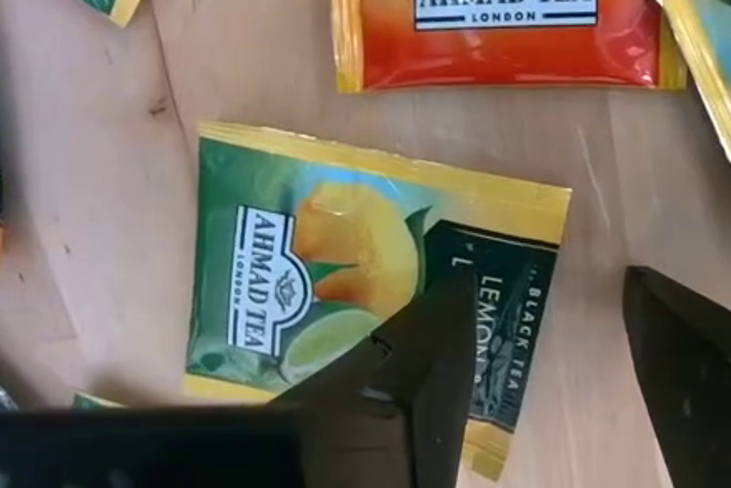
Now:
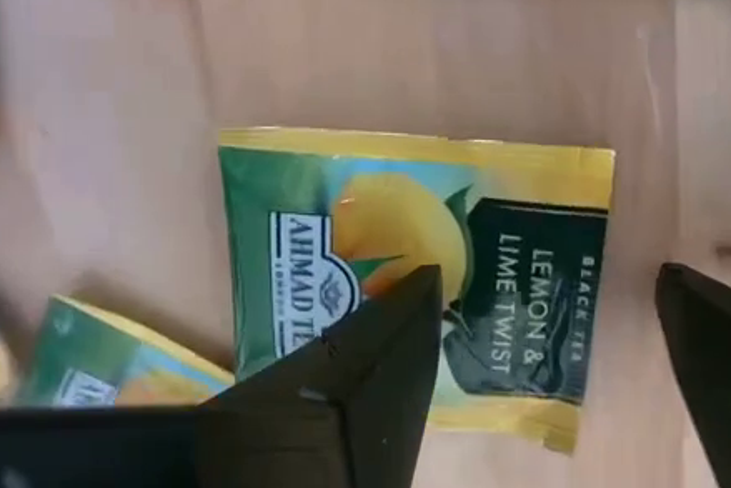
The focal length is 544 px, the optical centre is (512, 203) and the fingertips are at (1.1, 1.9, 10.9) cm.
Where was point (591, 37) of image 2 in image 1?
[534, 142]
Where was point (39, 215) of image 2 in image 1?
[65, 324]
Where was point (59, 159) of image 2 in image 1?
[79, 269]
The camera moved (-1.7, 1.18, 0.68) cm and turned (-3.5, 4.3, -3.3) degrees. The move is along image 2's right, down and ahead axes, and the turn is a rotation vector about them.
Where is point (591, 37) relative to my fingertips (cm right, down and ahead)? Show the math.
Match in image 1: (534, 142)
Lens distortion: small
With the camera's turn undone = (534, 142) rotated by (3.5, -4.3, 3.3) degrees = (498, 108)
Disparity in x = 498 - 591 = -93 px
Pixels from centre = 498 - 512 = -14 px
Depth = (focal length × move right - pixels from centre × move ahead) / disparity = (544 × (-1.7) - (-14) × 0.68) / (-93) = (-924.8 - (-9.52)) / (-93) = -915.28 / (-93) = 9.8 cm
Right of the camera = (x - centre x) × depth / focal length = (591 - 512) × 9.8 / 544 = 1.4 cm
Down from the camera = (y - centre y) × depth / focal length = (37 - 203) × 9.8 / 544 = -3.0 cm
Offset = (right, down, depth) - fingertips = (1.4, -3.0, 9.8) - (1.1, 1.9, 10.9) = (0.3, -4.9, -1.1) cm
Between the fingers? no
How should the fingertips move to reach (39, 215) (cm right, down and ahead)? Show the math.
Match in image 1: (65, 324)
Lens distortion: small
With the camera's turn undone = (65, 324) rotated by (3.5, -4.3, 3.3) degrees = (-8, 268)
Disparity in y = 268 - 215 = 53 px
Pixels from centre = 268 - 203 = 65 px
Depth = (focal length × move down - pixels from centre × move ahead) / disparity = (544 × 1.18 - 65 × 0.68) / 53 = (641.92 - 44.2) / 53 = 597.72 / 53 = 11.3 cm
Right of the camera ≈ -10.0 cm
Down from the camera ≈ 0.3 cm
Offset = (right, down, depth) - fingertips = (-10.0, 0.3, 11.3) - (1.1, 1.9, 10.9) = (-11.1, -1.6, 0.4) cm
Between the fingers? no
